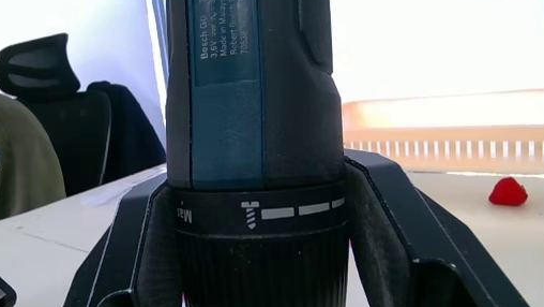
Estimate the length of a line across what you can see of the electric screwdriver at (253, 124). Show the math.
Physical span ≈ 3.6 cm
Edge pixels: (167, 129), (341, 119)
Span in the image = √((341 − 167)² + (129 − 119)²) = 174 px
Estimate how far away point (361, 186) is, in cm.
7.8
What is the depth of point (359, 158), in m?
0.09
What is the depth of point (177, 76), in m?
0.09
